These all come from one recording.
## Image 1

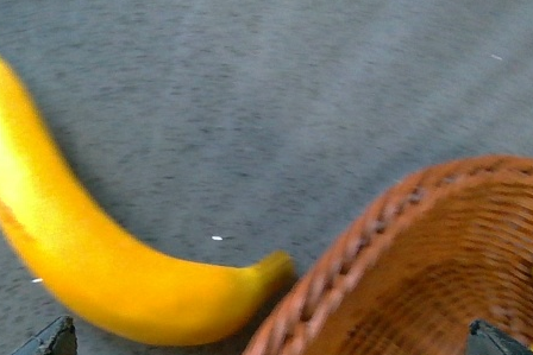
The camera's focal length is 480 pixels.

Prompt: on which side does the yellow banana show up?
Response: left

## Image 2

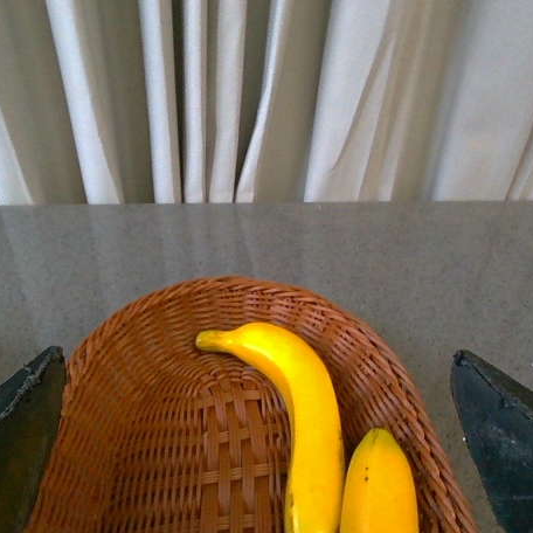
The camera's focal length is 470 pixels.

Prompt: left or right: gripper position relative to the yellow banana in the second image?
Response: left

